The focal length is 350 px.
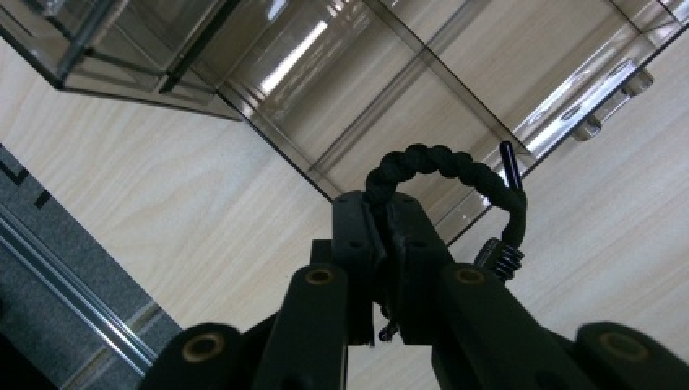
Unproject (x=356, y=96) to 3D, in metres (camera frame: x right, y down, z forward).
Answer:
(0.006, -0.049, 0.175)

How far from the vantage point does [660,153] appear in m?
0.162

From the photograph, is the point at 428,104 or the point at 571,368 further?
the point at 428,104

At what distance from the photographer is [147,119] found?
0.189 metres

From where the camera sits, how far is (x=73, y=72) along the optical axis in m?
0.079

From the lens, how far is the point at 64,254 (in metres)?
0.960

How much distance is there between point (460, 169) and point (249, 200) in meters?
0.122

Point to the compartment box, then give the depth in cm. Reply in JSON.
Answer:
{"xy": [390, 73], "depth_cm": 17.1}

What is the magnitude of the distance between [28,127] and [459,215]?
0.789 ft

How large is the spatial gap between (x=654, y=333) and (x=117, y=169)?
0.293 m

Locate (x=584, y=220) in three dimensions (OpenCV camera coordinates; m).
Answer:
(0.116, 0.012, 0.170)

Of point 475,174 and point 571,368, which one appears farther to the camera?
point 475,174

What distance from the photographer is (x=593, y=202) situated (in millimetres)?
168

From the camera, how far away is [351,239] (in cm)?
8.3

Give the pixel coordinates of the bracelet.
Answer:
[439, 168]

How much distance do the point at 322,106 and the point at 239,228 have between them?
0.079 metres

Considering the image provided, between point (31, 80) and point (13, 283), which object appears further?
point (13, 283)

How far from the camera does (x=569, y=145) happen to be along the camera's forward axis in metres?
0.166

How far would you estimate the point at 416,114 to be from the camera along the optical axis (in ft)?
0.565
